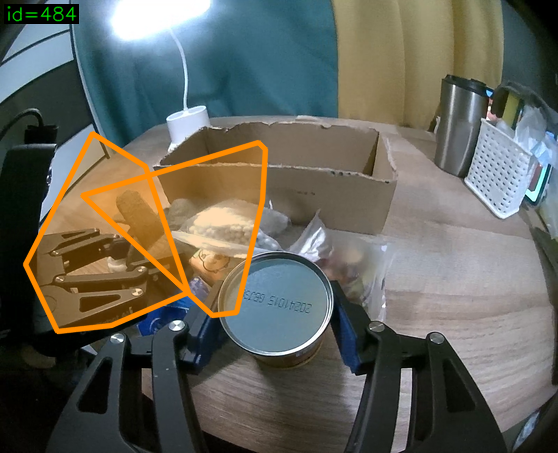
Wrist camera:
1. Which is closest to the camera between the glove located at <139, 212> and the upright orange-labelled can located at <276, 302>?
The upright orange-labelled can.
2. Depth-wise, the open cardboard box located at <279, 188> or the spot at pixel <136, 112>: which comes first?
The open cardboard box located at <279, 188>.
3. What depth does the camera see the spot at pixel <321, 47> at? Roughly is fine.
Approximately 33 cm.
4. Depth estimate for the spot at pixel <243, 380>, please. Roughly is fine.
Approximately 12 cm.
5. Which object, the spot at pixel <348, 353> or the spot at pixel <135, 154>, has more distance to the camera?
The spot at pixel <135, 154>.
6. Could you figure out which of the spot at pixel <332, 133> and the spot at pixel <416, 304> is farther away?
The spot at pixel <332, 133>.
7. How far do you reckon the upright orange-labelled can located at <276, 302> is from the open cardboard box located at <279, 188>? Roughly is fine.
Approximately 12 cm.
